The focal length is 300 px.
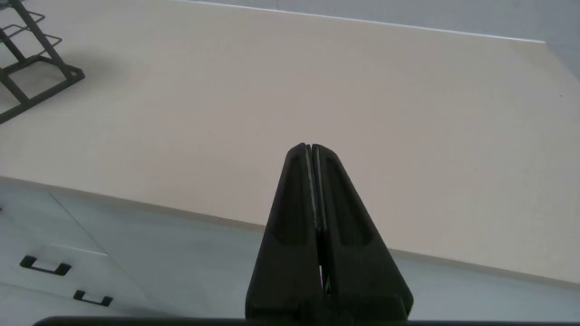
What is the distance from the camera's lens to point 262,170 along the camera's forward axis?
1.309ft

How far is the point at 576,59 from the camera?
2.298ft

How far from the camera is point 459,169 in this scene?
41.2cm

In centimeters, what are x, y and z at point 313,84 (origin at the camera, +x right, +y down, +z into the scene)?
(4.6, -14.2, 53.9)

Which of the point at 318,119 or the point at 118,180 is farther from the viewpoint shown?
the point at 318,119

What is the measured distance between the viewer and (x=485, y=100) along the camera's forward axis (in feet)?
1.71

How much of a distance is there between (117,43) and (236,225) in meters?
0.50

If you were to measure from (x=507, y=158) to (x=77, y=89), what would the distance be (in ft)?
2.26

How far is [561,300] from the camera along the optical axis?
1.146 feet

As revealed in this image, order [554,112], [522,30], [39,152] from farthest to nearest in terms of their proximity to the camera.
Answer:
[522,30] → [554,112] → [39,152]

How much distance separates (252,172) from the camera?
39.6 cm

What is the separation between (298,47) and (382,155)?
0.33 meters

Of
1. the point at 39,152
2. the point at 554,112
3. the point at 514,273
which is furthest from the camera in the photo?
the point at 554,112

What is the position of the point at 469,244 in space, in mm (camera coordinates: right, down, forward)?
(210, 93, 339)

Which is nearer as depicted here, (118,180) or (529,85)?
(118,180)

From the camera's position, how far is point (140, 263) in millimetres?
569

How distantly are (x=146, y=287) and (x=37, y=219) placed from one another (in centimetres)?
32.1

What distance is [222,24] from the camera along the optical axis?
0.69m

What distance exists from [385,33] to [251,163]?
50.5cm

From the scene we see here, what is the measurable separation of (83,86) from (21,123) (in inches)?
4.26

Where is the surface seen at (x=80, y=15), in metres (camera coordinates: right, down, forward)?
(-0.474, -0.338, 0.676)

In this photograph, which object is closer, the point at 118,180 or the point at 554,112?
the point at 118,180

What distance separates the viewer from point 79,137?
423 mm
